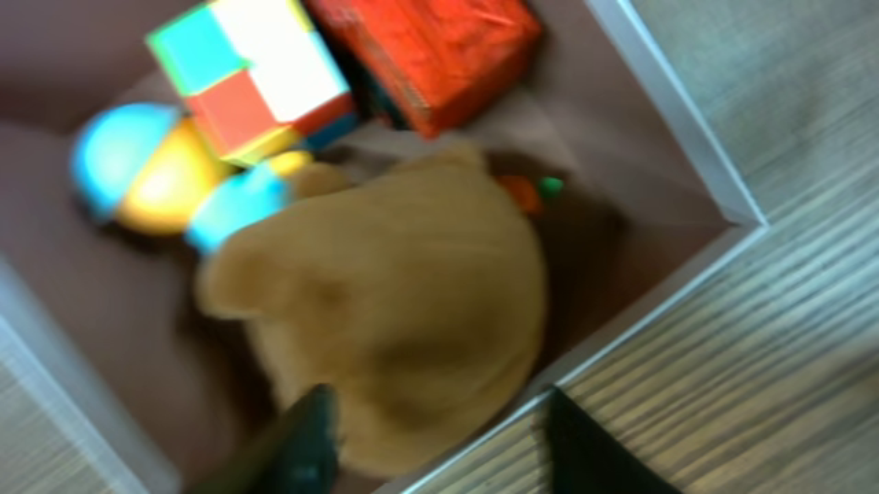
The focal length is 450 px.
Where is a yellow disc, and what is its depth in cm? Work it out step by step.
Location: (181, 176)
Endpoints: (137, 230), (205, 145)
Size in the image = √((205 - 137)² + (230 - 145)²) = 109 px
Real size ≈ 4.3 cm
Distance from the camera = focal length × real size / size in the image = 450 × 4.3 / 109 = 17.8 cm
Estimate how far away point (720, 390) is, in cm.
22.6
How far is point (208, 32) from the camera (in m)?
0.157
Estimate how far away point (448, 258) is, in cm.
13.3
